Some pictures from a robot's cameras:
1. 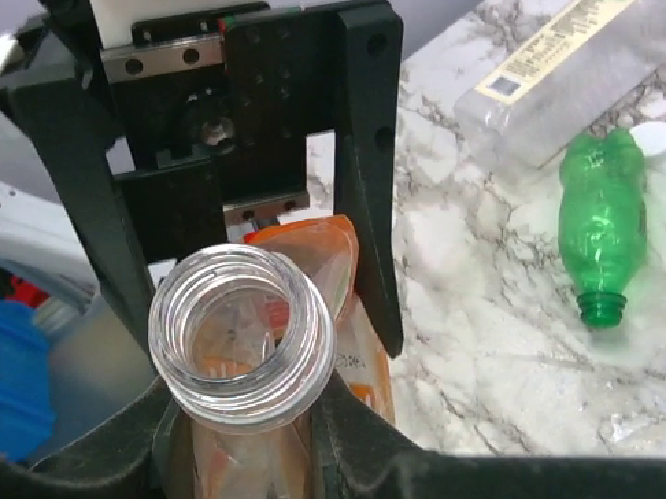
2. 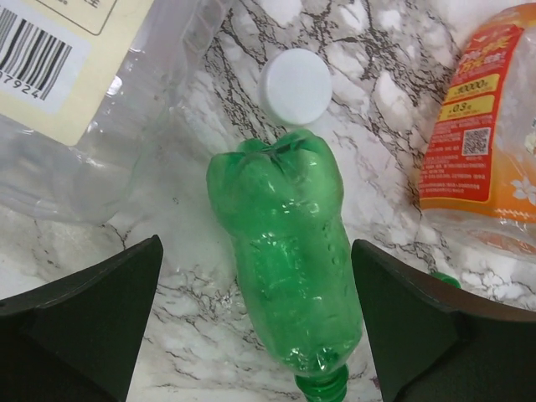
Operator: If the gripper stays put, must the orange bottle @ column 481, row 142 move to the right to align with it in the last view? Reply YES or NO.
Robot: NO
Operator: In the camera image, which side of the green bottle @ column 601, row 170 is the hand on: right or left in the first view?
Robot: left
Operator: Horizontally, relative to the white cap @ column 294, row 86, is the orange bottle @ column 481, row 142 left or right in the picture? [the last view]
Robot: right
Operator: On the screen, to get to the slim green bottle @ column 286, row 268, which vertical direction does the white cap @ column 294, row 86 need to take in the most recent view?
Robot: down
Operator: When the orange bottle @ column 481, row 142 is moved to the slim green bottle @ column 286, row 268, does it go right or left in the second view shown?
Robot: left
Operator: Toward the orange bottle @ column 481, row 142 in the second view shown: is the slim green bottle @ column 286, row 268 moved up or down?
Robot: up
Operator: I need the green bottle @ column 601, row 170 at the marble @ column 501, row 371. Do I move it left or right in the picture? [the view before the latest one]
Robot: left
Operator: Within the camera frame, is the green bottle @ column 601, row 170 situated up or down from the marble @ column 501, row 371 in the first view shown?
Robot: up
